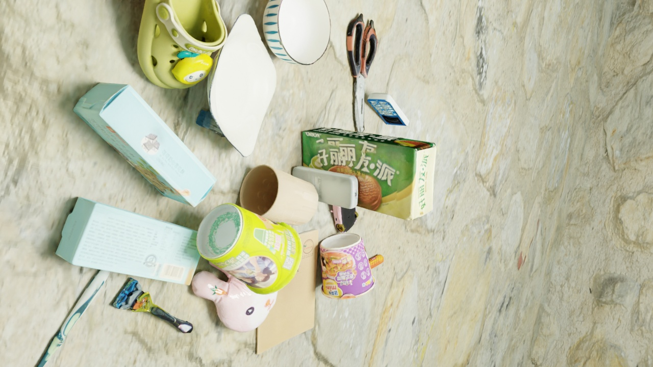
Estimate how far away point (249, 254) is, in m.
0.60
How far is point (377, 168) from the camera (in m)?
0.75
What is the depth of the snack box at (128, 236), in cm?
60.5
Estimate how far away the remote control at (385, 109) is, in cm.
95.9
